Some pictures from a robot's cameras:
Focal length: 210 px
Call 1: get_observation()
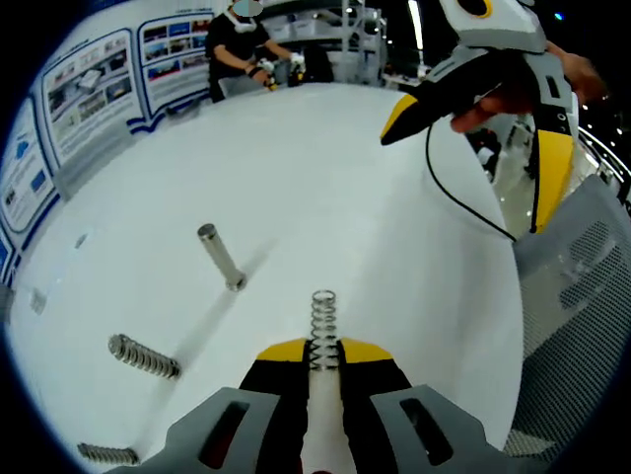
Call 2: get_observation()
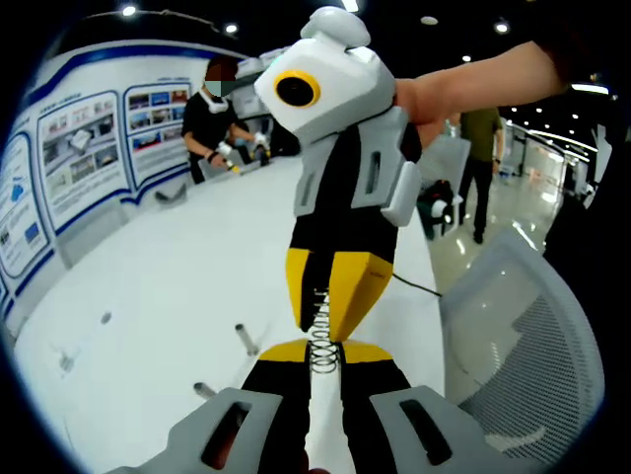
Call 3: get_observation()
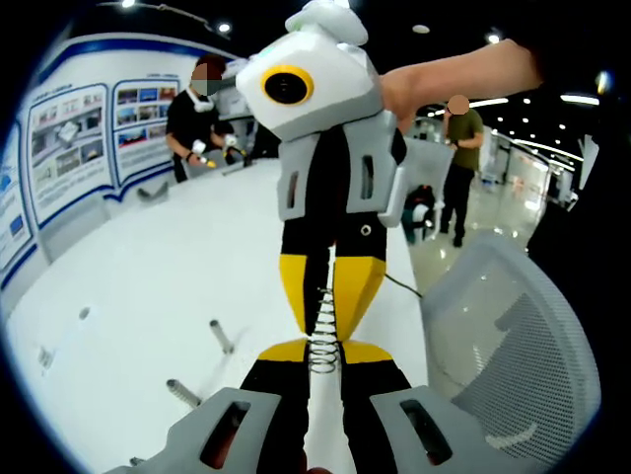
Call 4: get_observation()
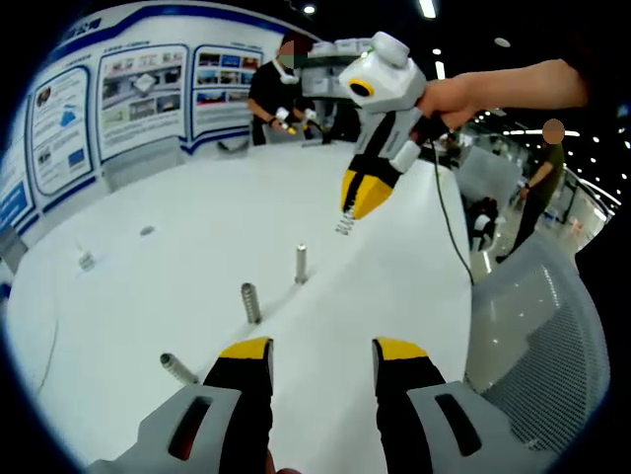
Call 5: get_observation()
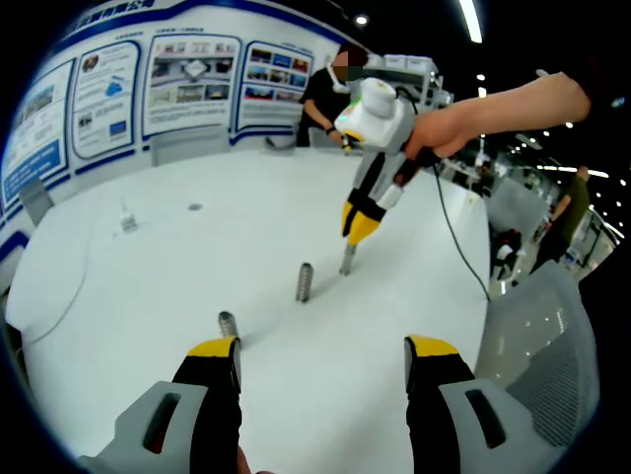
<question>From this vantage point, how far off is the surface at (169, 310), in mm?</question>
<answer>202 millimetres</answer>
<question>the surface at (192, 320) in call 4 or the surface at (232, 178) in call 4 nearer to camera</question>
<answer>the surface at (192, 320) in call 4</answer>
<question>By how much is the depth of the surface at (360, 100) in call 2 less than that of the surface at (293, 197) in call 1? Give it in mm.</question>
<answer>126 millimetres</answer>
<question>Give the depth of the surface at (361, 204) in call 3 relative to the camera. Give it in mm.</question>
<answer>103 millimetres</answer>
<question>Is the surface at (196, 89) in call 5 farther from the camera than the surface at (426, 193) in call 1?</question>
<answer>yes</answer>
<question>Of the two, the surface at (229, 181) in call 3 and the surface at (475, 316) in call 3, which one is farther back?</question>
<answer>the surface at (229, 181) in call 3</answer>
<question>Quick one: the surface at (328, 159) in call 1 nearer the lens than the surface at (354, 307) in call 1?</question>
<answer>no</answer>
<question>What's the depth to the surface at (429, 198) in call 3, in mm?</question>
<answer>927 millimetres</answer>
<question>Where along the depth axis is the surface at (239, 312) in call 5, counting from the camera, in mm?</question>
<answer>228 millimetres</answer>
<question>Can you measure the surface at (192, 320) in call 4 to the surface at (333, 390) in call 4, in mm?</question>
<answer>178 millimetres</answer>
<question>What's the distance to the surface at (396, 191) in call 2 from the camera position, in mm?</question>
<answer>92 millimetres</answer>
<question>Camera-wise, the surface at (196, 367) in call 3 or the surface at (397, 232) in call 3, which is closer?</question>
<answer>the surface at (196, 367) in call 3</answer>
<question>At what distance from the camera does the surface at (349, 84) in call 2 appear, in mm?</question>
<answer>86 millimetres</answer>
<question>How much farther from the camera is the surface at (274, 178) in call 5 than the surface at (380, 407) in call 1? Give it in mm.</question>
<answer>606 millimetres</answer>
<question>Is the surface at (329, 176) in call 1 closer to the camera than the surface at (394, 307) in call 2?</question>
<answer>yes</answer>
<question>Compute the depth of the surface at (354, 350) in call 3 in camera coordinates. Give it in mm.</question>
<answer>91 millimetres</answer>
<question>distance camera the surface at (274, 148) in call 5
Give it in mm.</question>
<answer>941 millimetres</answer>
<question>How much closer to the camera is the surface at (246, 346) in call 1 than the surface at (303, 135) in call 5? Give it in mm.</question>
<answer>1293 millimetres</answer>
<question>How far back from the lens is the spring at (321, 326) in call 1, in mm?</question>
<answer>127 millimetres</answer>
